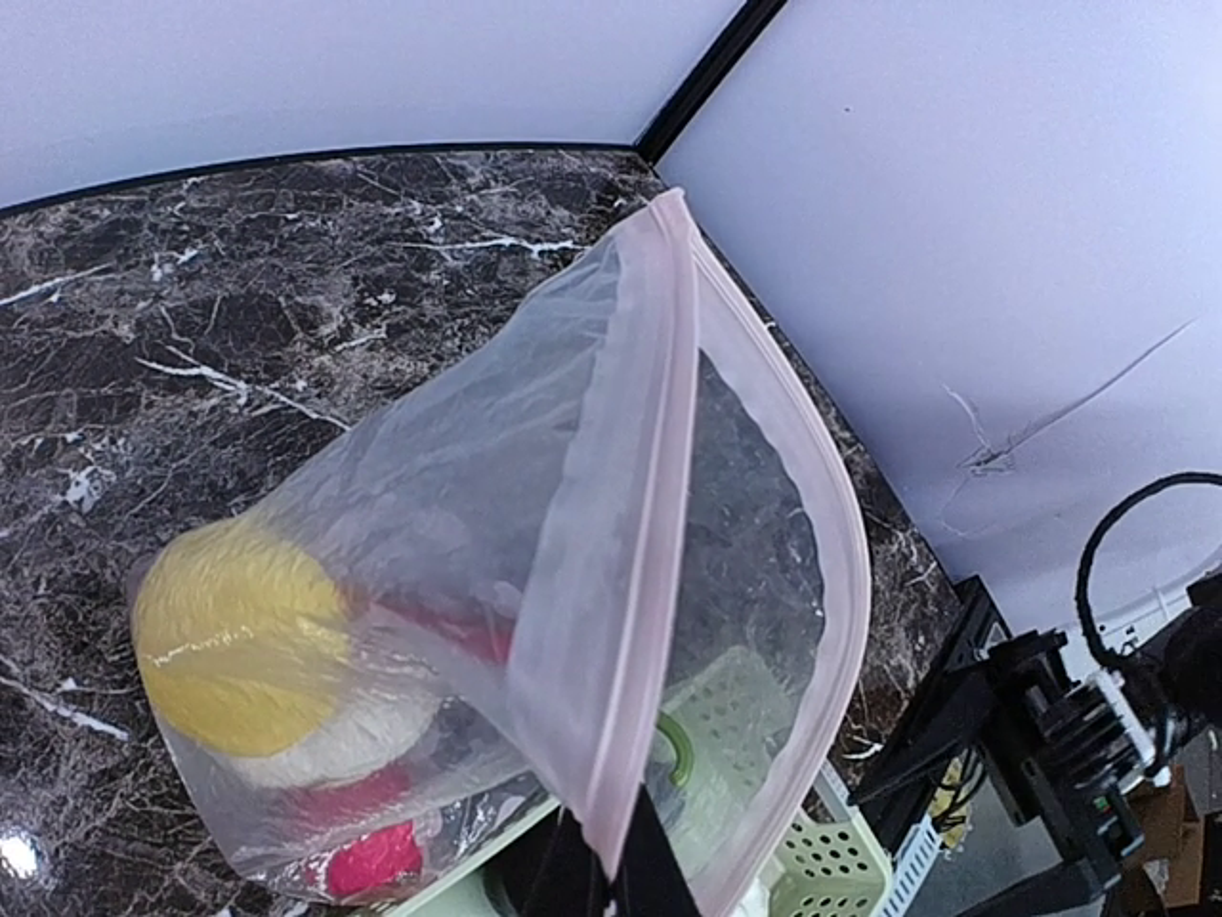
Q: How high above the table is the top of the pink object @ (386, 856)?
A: It reaches 6.8 centimeters.
